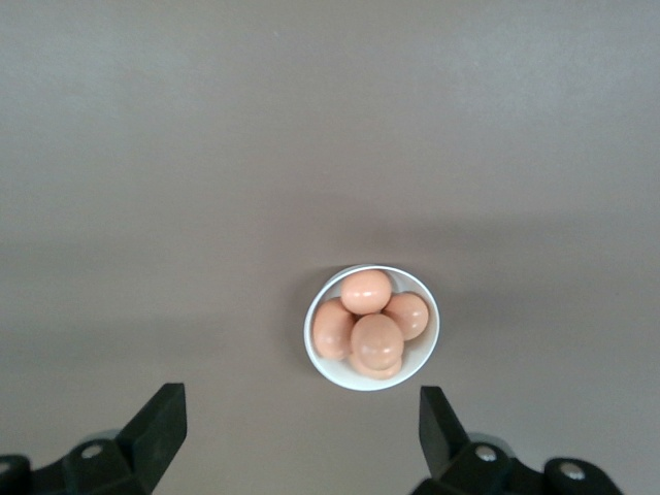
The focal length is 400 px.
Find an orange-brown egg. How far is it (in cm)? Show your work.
Location: (406, 308)
Edges: (394, 295), (423, 330)
Apparent size = sqrt((423 - 394)^2 + (330 - 295)^2) = 45 px
Real size: about 3.9 cm
Depth = focal length * real size / apparent size = 400 * 3.9 / 45 = 34.7 cm
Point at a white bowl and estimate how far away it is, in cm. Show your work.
Location: (337, 371)
Edges: (342, 386), (401, 269)
Apparent size = sqrt((401 - 342)^2 + (386 - 269)^2) = 131 px
Real size: about 11.6 cm
Depth = focal length * real size / apparent size = 400 * 11.6 / 131 = 35.4 cm
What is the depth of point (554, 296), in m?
0.401
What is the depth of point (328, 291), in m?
0.365
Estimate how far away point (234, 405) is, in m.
0.400
